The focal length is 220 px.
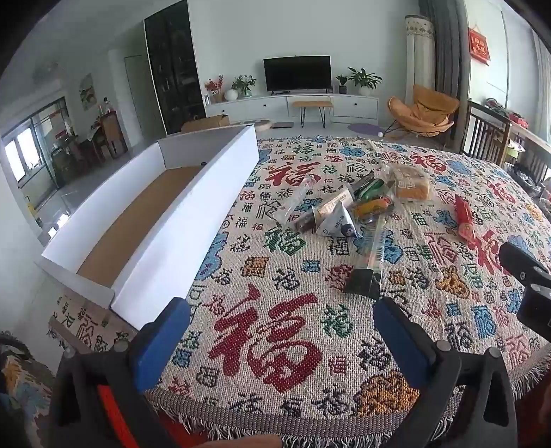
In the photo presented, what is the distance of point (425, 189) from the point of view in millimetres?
336

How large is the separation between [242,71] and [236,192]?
9.823ft

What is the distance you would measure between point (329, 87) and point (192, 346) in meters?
3.125

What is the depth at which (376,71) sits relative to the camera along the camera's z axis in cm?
216.9

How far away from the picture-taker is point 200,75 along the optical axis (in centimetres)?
249.5

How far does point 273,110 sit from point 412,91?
190.7cm

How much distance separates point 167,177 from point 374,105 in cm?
280.3

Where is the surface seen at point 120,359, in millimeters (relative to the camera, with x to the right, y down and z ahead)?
(-56, 47, 51)

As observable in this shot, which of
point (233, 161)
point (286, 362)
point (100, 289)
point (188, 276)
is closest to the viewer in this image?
point (100, 289)

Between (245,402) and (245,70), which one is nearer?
(245,402)

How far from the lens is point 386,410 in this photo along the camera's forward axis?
13.1cm

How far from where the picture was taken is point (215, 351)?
0.207m

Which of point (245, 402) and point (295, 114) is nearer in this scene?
point (245, 402)

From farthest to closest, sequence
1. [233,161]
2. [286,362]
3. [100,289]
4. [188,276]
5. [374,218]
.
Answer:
[233,161] → [374,218] → [188,276] → [286,362] → [100,289]

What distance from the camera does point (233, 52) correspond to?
2.335 metres

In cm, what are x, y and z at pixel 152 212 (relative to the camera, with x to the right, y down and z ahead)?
(-26.6, -2.7, 41.6)

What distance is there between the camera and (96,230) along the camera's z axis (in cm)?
34.7

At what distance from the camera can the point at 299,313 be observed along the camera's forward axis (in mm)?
237

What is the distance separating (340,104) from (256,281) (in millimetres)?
2840

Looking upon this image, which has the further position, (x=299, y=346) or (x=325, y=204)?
(x=325, y=204)

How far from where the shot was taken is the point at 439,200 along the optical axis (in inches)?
14.52

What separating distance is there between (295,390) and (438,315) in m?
0.195

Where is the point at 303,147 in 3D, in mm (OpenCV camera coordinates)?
(83, -229, 619)
